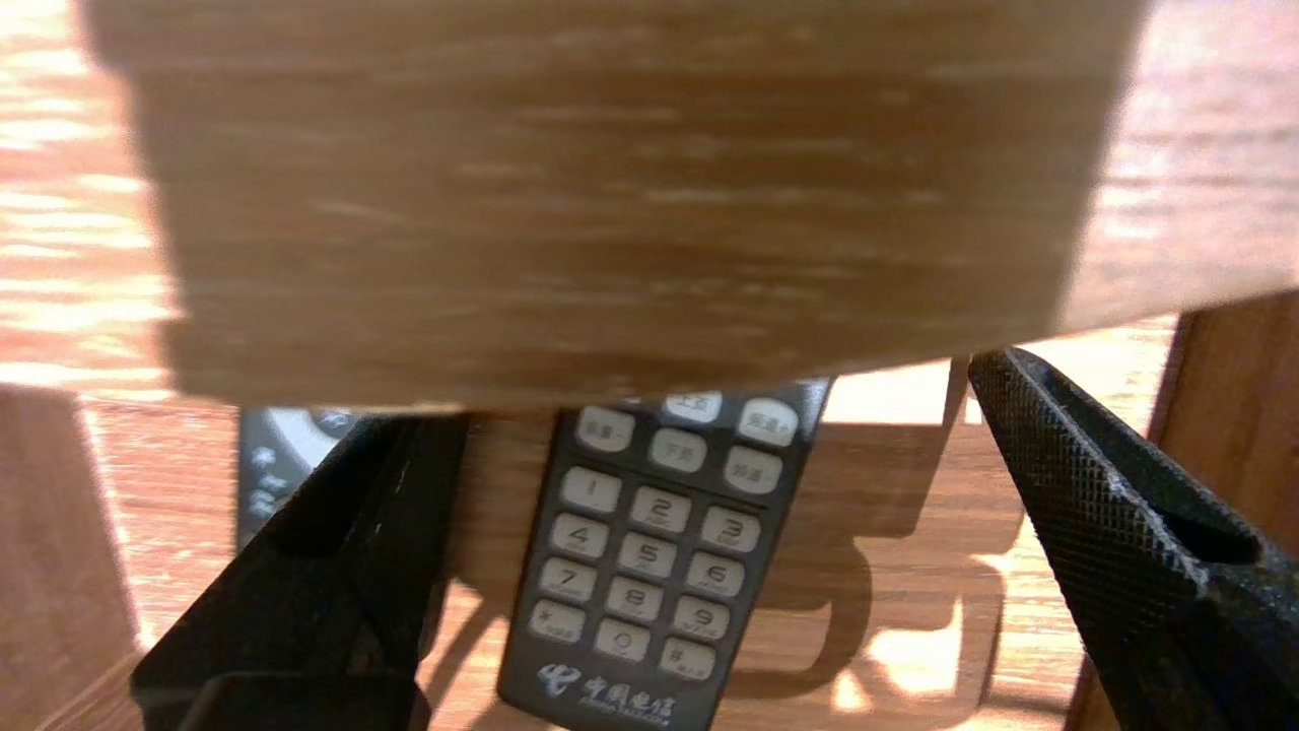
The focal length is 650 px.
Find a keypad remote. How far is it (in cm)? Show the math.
Pixel: (674, 470)
Edge pixels: (539, 505), (763, 575)
Apparent size = sqrt((763 - 539)^2 + (575 - 505)^2) = 235 px
Physical size: about 4.8 cm
Distance from the camera = focal length * physical size / apparent size = 650 * 4.8 / 235 = 13.3 cm
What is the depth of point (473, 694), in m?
0.17
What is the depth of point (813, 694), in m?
0.16
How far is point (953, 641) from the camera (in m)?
0.15
